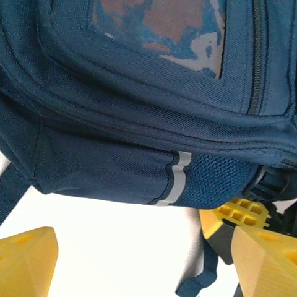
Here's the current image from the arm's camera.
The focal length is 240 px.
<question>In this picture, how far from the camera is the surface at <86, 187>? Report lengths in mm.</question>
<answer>I'd estimate 154 millimetres.</answer>
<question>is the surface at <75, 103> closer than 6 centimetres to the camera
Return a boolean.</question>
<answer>False</answer>
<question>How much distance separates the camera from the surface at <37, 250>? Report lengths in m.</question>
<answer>Depth: 0.079 metres.</answer>
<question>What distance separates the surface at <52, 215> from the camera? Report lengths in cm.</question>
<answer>That's 21.0 centimetres.</answer>
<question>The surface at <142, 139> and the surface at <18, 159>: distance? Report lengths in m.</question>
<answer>roughly 0.072 metres</answer>
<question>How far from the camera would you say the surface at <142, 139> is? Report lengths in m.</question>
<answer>About 0.140 metres from the camera.</answer>
